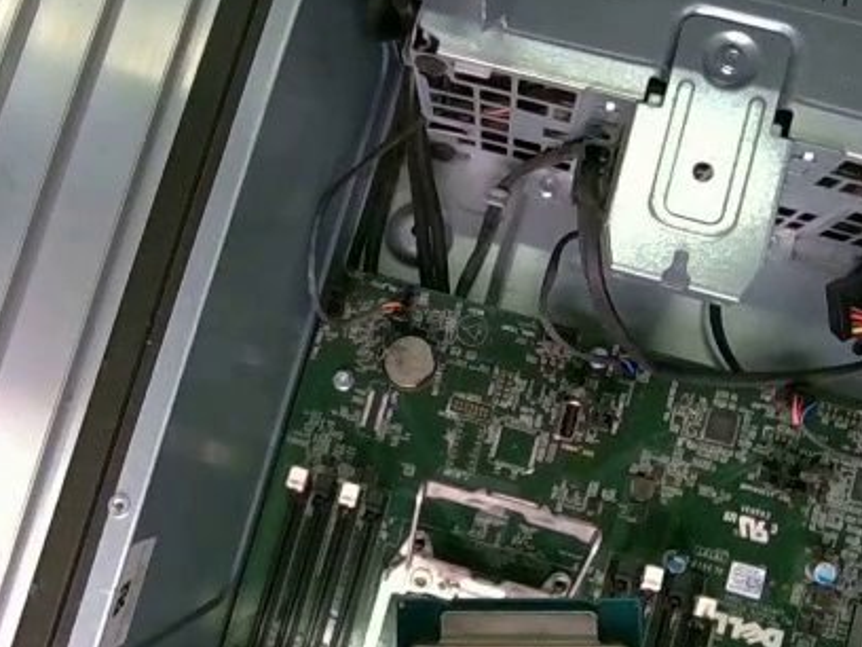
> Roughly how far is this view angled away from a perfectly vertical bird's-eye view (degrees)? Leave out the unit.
5
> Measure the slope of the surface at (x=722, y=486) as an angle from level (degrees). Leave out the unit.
3
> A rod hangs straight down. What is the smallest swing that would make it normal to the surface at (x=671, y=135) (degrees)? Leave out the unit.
3
